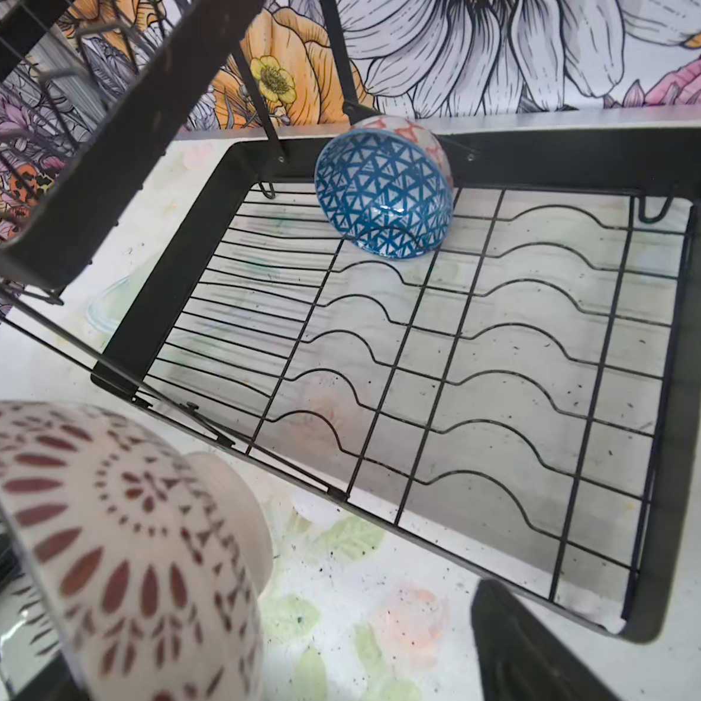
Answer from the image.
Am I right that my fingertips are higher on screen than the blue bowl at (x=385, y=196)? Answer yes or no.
No.
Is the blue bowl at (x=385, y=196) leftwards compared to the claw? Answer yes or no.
No
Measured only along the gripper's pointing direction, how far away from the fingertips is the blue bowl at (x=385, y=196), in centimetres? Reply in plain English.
Moving straight along its axis, the tool tip reaches the level of the blue bowl at (x=385, y=196) after 33.1 centimetres.
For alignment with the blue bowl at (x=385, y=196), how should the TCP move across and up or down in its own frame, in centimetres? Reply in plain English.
The alignment correction needed for the blue bowl at (x=385, y=196) in the gripper's frame is 7.1 centimetres to the right and 6.2 centimetres up.
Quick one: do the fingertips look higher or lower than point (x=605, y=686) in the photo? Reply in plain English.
In the photo, the fingertips appear higher than point (x=605, y=686).
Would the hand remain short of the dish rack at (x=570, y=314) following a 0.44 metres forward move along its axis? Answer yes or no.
No
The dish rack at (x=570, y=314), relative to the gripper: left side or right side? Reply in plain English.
Relative to my fingers, the dish rack at (x=570, y=314) is on my right.
